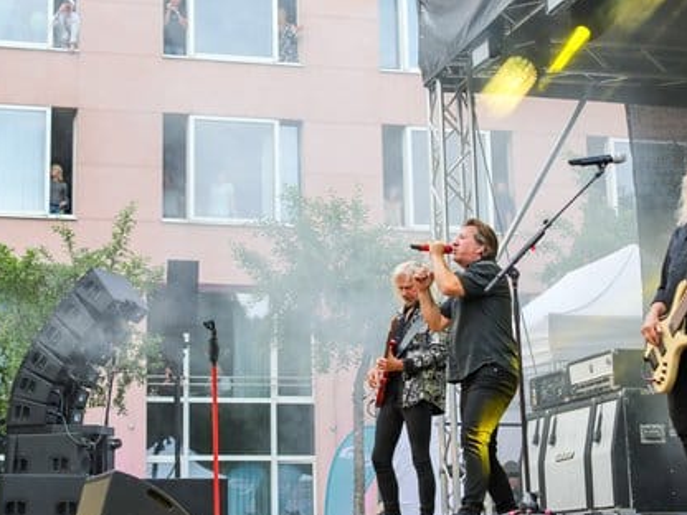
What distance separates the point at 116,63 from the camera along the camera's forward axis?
64.6 ft

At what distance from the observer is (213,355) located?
9.93 meters

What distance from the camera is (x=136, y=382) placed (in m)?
17.7

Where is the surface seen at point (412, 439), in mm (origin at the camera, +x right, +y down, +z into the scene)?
(340, 908, 6784)

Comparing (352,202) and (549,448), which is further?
(352,202)

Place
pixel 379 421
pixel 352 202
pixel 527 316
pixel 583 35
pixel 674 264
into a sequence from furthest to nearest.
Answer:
pixel 352 202 → pixel 527 316 → pixel 583 35 → pixel 379 421 → pixel 674 264

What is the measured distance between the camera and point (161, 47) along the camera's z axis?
19.8 meters

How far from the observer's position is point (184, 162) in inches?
793

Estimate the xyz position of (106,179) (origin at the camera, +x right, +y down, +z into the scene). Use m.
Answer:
(-3.45, -1.14, 19.63)

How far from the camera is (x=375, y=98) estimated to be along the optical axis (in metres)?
20.6

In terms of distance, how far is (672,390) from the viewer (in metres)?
5.64

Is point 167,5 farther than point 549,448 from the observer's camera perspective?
Yes

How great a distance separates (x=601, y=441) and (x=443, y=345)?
6.11 feet

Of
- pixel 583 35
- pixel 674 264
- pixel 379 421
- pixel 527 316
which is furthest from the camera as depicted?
pixel 527 316

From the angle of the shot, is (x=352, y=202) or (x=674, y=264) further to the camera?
(x=352, y=202)

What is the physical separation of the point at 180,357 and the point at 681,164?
4.21 meters

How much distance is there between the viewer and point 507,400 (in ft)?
20.7

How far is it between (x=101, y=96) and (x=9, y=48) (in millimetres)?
1729

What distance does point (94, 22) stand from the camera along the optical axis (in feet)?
63.2

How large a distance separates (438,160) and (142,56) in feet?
34.6

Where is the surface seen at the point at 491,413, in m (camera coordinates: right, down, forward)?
(0.68, 0.72, 6.26)

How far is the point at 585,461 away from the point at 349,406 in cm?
1220

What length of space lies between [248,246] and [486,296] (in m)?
13.3
